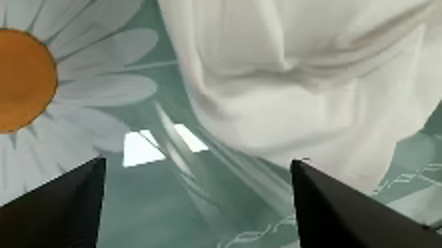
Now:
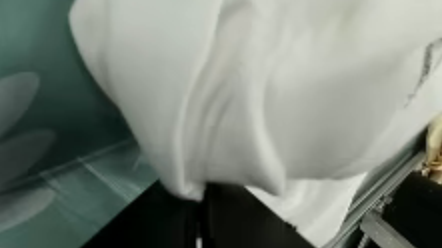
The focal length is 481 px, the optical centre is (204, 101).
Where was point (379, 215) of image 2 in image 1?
out of view
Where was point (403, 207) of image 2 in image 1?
out of view
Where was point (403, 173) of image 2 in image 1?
out of view
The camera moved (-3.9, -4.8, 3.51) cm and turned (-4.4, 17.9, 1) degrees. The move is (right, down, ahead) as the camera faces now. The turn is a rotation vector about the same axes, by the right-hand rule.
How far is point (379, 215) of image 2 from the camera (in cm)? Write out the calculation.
Same point in image 1: out of view, so can't triangulate
Depth ≈ 49.5 cm
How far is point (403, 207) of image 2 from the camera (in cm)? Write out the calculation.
Same point in image 1: out of view, so can't triangulate
Depth ≈ 52.2 cm
